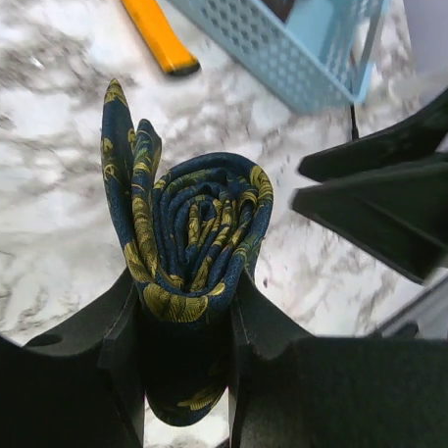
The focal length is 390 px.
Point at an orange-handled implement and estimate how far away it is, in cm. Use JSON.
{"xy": [175, 60], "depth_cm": 36.7}
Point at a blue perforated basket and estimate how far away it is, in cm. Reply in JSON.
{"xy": [299, 56], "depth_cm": 39.3}
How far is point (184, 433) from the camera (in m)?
0.379
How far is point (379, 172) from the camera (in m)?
0.199
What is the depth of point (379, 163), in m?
0.259
